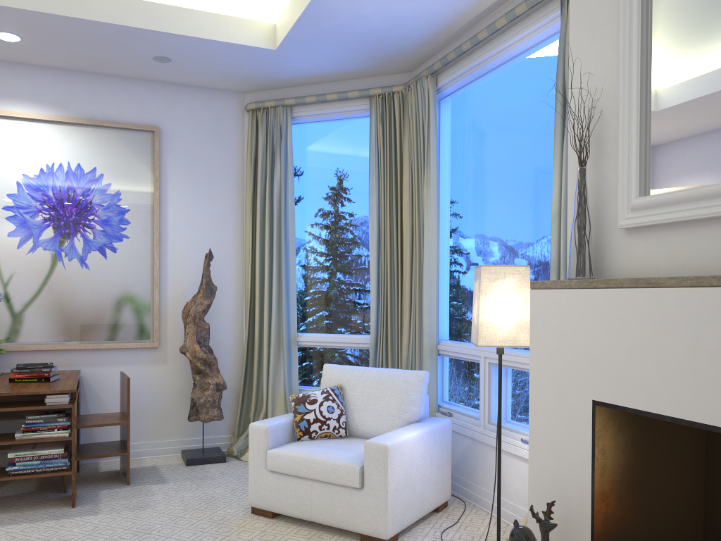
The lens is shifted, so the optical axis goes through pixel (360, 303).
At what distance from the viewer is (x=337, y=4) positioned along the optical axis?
3.04m

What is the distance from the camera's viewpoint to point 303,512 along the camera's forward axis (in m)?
2.89

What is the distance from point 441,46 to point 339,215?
1.25 meters

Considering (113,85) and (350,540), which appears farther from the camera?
(113,85)

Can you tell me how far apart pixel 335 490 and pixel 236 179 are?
7.97 ft

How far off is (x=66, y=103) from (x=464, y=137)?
2502 mm

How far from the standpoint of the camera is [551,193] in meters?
2.84

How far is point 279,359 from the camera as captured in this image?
4.24 meters

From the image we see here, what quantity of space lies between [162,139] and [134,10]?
982 millimetres

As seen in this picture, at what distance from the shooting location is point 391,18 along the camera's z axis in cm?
319

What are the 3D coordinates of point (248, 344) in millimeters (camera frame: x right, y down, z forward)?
(-780, 280, 4360)

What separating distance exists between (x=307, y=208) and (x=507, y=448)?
2158 millimetres

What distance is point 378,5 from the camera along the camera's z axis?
3.04 meters

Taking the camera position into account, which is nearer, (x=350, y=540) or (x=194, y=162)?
(x=350, y=540)

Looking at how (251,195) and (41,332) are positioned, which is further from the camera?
(251,195)

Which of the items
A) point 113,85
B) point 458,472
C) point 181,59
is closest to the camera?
point 458,472

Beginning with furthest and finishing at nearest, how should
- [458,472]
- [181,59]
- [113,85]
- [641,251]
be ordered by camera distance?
[113,85]
[181,59]
[458,472]
[641,251]

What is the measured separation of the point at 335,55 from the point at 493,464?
2.47 metres

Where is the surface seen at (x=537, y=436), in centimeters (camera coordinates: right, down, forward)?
(58, 44, 205)

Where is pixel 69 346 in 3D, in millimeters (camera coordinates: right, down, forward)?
(-1839, 271, 3938)

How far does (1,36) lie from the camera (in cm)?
342

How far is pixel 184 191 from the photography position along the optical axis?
13.9 feet

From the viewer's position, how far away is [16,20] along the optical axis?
10.6 feet
